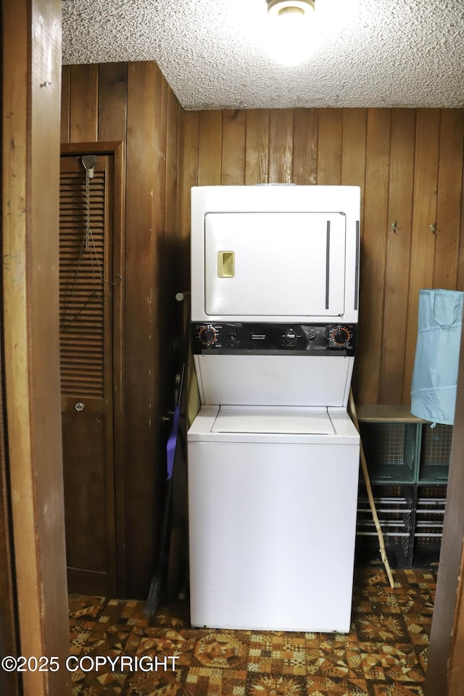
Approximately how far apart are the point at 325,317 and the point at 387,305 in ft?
2.21

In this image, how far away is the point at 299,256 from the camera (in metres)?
2.21

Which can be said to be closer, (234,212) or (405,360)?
(234,212)

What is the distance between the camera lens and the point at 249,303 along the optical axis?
2.24 meters

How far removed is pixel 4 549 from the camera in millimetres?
1167

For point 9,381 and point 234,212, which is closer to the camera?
point 9,381

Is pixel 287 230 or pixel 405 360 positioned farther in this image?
pixel 405 360

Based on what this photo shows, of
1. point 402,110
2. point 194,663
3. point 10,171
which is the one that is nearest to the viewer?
point 10,171

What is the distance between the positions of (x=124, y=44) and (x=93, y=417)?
1.48 m

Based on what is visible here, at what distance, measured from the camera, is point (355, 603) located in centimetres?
241

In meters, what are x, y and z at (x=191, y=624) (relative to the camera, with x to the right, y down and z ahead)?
(-0.17, 1.13, 2.22)

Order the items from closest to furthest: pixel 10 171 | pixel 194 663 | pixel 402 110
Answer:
pixel 10 171
pixel 194 663
pixel 402 110

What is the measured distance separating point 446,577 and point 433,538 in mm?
1590

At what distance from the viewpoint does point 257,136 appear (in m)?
2.70

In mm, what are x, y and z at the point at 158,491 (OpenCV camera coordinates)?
(-333, 652, 2459)

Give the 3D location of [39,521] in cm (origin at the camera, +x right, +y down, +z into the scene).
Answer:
(-41, 37, 117)

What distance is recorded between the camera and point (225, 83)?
236cm

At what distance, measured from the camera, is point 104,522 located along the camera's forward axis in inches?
94.3

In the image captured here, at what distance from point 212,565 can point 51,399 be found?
1253mm

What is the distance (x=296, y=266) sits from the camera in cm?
221

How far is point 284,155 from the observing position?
270cm

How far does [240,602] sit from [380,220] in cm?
188

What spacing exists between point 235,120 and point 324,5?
104 centimetres
